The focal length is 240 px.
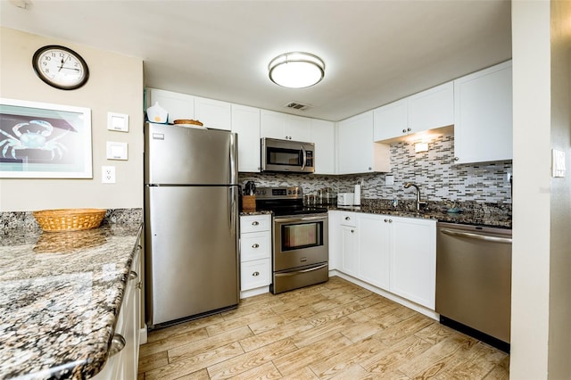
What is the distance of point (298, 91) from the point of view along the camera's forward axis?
2.47 meters

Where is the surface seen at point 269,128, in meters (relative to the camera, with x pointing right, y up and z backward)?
(-0.20, 0.79, -3.03)

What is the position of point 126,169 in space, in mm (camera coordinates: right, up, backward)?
(-1209, 152, -1796)

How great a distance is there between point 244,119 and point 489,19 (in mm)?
2247

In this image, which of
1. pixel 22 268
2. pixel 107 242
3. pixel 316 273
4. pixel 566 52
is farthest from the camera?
pixel 316 273

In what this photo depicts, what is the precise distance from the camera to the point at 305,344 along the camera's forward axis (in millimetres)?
1737

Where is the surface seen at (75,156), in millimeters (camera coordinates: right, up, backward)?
(-1458, 232, -1641)

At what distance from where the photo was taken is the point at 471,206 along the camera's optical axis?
226cm

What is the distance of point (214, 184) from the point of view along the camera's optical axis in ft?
6.98

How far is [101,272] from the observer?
2.27 feet

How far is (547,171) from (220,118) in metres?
2.64

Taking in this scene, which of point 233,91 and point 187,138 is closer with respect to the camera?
point 187,138

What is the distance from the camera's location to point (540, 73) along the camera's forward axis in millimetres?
1134

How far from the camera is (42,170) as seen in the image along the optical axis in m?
1.56

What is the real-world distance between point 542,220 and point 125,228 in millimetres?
2264

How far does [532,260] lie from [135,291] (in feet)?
6.46

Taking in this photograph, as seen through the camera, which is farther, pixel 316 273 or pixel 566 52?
pixel 316 273

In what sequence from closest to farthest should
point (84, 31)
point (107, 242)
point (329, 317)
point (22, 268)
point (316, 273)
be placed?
point (22, 268)
point (107, 242)
point (84, 31)
point (329, 317)
point (316, 273)

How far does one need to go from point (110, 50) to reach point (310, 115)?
2.24m

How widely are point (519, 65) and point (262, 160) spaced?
225 centimetres

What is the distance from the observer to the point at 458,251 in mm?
1824

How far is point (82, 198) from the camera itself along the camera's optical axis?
1669mm

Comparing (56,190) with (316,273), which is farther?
(316,273)
